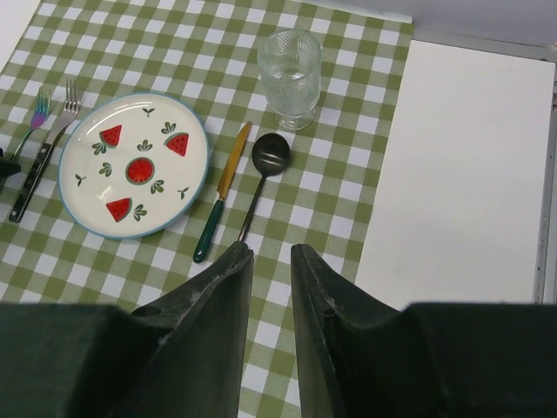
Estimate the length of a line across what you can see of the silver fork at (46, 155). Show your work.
Actual size ≈ 21.1 cm
Opposite edges: (19, 220), (76, 86)
Size in the image = √((76 - 19)² + (220 - 86)²) = 146 px
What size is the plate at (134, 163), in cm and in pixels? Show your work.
Actual size ≈ 20.3 cm
Opposite edges: (59, 165), (207, 165)
Size in the image = 207 - 59 = 148 px
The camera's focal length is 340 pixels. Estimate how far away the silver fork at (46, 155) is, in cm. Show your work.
Depth = focal length · actual size / size in the image = 340 · 21.1 / 146 = 49.1 cm
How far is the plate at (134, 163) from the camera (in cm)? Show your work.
Depth = focal length · actual size / size in the image = 340 · 20.3 / 148 = 46.6 cm
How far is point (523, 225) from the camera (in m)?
0.394
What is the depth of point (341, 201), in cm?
42.2
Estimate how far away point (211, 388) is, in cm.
6.4
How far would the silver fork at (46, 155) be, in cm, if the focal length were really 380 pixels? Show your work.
Depth = focal length · actual size / size in the image = 380 · 21.1 / 146 = 54.9 cm
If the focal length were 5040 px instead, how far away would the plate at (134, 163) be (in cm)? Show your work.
Depth = focal length · actual size / size in the image = 5040 · 20.3 / 148 = 691.3 cm
